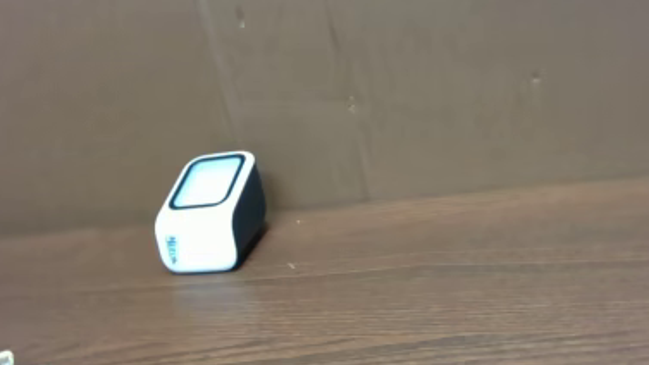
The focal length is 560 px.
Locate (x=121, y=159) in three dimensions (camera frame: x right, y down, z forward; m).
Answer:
(-0.265, -0.029, 0.749)

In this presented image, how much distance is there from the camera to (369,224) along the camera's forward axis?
1.997 ft

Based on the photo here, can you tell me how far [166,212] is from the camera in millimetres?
587

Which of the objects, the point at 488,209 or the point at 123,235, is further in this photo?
the point at 123,235

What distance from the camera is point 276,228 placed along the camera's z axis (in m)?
0.654

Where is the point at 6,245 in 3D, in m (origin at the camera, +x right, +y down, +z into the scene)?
(-0.453, 0.091, 0.809)

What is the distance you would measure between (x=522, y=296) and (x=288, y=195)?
347 millimetres

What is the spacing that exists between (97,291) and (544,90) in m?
0.514

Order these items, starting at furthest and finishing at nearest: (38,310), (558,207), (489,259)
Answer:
1. (38,310)
2. (558,207)
3. (489,259)

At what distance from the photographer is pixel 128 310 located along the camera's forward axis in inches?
21.37

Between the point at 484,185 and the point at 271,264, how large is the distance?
25.3 centimetres

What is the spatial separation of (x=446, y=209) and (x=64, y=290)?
16.96 inches

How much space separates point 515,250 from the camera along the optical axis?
1.606 ft

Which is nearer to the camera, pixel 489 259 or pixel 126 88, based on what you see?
pixel 489 259

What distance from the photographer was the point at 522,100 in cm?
57.6

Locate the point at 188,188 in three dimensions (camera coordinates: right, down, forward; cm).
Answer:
(-14.6, 0.8, 61.1)

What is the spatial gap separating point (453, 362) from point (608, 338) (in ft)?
0.343

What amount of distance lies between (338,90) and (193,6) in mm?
184

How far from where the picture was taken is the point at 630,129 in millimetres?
558

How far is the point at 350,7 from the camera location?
58.9cm

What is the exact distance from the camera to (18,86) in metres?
0.751

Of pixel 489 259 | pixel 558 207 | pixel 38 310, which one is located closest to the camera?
pixel 489 259
